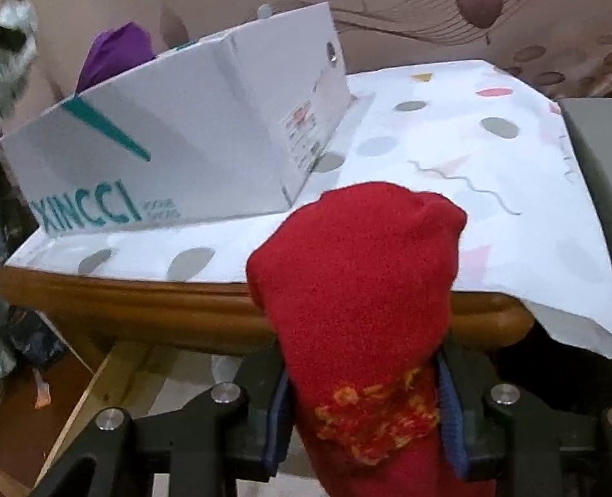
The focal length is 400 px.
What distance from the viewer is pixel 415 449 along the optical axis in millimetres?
88

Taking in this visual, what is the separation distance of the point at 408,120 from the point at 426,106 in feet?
0.118

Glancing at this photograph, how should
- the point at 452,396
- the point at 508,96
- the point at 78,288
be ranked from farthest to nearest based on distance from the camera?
the point at 508,96 → the point at 78,288 → the point at 452,396

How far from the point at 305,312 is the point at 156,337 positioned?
0.176 m

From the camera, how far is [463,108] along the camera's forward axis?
307mm

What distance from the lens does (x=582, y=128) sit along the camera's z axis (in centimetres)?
28.7

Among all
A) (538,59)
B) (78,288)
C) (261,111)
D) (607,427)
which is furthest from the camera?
(538,59)

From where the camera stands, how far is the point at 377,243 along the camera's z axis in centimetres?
9.2

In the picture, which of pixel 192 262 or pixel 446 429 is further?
pixel 192 262

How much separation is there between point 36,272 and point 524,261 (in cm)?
36.6

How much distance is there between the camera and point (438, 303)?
9.2 cm

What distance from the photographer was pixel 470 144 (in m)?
0.248

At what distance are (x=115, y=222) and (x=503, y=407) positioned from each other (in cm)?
30.8

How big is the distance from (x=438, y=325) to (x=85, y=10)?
72.5 cm

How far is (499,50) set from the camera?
0.403 m

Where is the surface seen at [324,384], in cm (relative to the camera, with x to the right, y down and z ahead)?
(0.4, 3.1, 8.7)

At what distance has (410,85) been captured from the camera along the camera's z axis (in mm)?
394

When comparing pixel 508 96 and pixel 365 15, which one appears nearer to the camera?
pixel 508 96

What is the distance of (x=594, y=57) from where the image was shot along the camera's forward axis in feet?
1.132

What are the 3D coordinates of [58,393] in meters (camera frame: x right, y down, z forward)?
(-0.678, 0.401, 0.865)

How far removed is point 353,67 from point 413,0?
0.417ft

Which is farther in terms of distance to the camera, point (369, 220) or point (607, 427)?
point (369, 220)

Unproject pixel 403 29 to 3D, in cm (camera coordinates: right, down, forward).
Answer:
(11.7, -27.7, 43.4)
